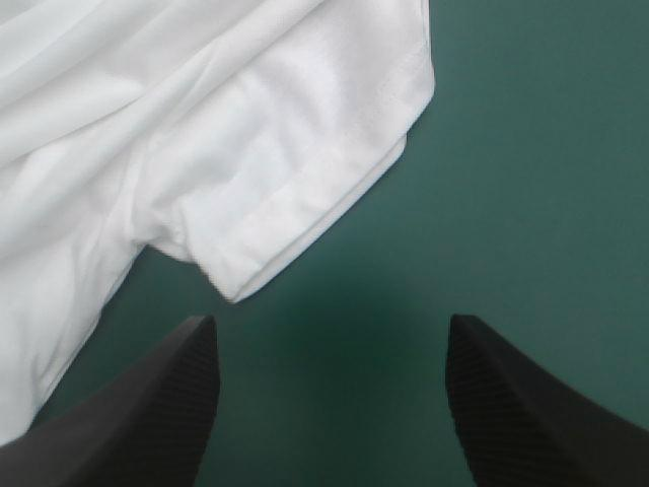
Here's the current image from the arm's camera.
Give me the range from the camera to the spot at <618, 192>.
22.4 centimetres.
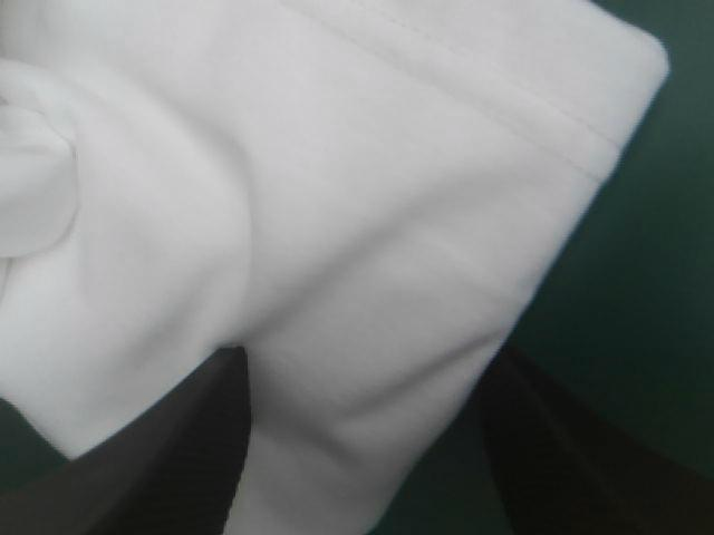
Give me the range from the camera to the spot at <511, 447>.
10.3 centimetres.
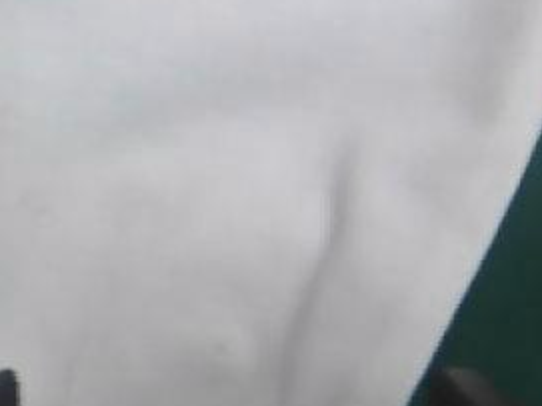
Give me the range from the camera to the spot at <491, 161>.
16.7 centimetres.
